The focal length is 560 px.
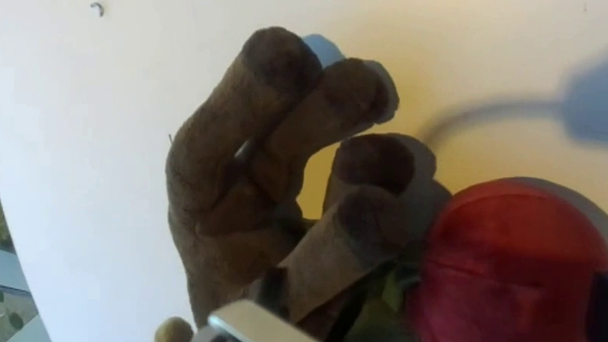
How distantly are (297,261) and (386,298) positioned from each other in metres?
0.041

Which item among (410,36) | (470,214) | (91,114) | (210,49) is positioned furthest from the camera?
(91,114)

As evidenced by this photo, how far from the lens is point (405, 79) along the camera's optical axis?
0.776ft

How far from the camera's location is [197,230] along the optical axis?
0.245m

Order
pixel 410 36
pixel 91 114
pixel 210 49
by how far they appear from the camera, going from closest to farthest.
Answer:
pixel 410 36 → pixel 210 49 → pixel 91 114

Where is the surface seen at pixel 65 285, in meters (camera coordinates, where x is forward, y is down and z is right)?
(0.392, 0.079, -0.164)

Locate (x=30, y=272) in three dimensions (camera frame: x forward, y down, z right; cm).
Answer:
(40.5, 7.2, -19.3)

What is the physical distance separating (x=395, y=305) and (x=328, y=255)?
4.5 centimetres

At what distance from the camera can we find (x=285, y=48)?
211 mm

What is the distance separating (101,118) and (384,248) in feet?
0.667

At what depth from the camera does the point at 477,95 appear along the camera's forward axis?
0.739ft

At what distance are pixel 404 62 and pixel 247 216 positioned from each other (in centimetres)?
9.3

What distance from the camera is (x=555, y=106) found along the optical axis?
0.213 meters

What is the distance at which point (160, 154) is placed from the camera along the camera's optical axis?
0.313 meters

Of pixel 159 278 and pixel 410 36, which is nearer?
pixel 410 36

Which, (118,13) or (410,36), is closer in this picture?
(410,36)

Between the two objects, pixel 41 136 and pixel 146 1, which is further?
pixel 41 136

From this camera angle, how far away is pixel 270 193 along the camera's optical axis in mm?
246

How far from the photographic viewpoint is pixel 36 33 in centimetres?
32.4

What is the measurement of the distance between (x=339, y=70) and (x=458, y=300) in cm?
10.0

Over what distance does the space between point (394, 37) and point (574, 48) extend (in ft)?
0.226

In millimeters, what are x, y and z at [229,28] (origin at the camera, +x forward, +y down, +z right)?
(267, -66, -34)

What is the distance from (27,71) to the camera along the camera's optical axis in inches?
13.27
